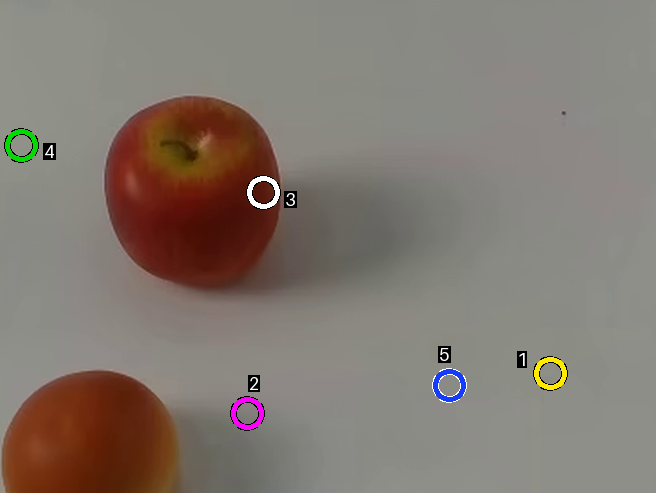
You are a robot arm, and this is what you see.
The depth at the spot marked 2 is 44.0 cm.
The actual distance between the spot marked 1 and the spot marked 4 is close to 30.0 cm.
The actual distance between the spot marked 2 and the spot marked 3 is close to 9.7 cm.
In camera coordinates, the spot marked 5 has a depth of 44.9 cm.
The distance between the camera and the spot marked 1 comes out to 45.2 cm.
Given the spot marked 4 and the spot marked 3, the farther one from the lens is the spot marked 4.
